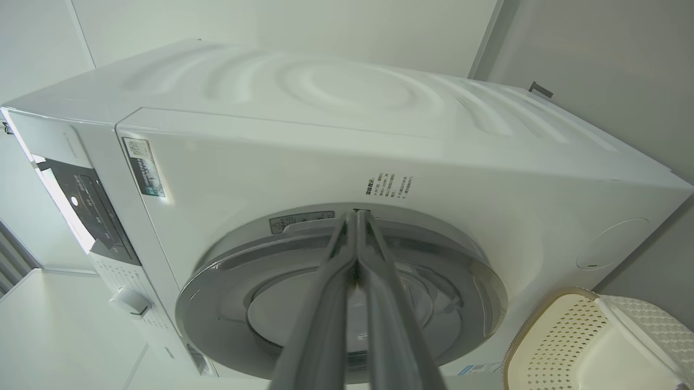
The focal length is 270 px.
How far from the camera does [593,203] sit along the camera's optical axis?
0.252 metres

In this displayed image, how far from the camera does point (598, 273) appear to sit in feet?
1.048

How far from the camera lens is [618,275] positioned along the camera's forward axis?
331mm

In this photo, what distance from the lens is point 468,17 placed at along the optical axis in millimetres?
648

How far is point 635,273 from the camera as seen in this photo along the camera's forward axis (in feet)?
1.054

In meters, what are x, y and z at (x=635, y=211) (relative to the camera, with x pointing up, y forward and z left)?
(-0.020, 0.256, -0.293)

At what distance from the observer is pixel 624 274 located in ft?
1.075

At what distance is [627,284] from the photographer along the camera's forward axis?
1.093 ft

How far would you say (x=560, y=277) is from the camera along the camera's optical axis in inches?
12.45

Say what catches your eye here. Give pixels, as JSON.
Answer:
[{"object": "control panel", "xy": [87, 212]}]
